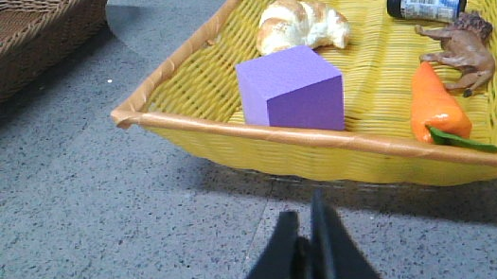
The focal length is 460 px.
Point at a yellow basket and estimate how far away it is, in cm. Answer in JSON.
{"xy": [187, 102], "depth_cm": 36.9}
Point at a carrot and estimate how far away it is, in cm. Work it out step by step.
Pixel: (434, 109)
Endpoints: (411, 124), (451, 95)
Span in the image = sqrt((451 - 411)^2 + (124 - 95)^2) = 49 px
Real span: about 3.7 cm
Depth = focal length * real span / span in the image = 460 * 3.7 / 49 = 34.7 cm
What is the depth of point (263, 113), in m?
0.32
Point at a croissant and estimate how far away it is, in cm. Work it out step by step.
Pixel: (291, 22)
Endpoints: (260, 27), (346, 20)
Span in the image = sqrt((346 - 260)^2 + (27 - 20)^2) = 86 px
Real span: about 9.1 cm
Depth = focal length * real span / span in the image = 460 * 9.1 / 86 = 48.7 cm
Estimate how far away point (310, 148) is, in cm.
28.6
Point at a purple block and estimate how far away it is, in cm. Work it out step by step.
Pixel: (291, 88)
Endpoints: (239, 87), (342, 87)
Span in the image = 342 - 239 = 103 px
Real span: about 7.5 cm
Depth = focal length * real span / span in the image = 460 * 7.5 / 103 = 33.5 cm
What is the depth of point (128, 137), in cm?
41.2
